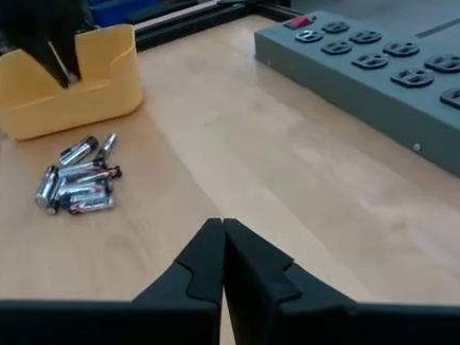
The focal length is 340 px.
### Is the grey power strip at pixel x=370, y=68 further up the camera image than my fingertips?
Yes.

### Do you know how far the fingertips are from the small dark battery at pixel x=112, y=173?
I'd put it at 250 mm.

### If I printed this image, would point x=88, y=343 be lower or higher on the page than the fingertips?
In the image, point x=88, y=343 appears lower than the fingertips.

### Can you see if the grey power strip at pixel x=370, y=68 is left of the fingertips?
No

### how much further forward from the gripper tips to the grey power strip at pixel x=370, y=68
I'd say 255 mm.

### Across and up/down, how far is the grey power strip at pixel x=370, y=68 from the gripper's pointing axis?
The alignment correction needed for the grey power strip at pixel x=370, y=68 in the end effector's frame is 166 mm right and 34 mm up.

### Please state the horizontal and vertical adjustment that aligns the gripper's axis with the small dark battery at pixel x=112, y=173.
The gripper should go 90 mm left and 66 mm down.

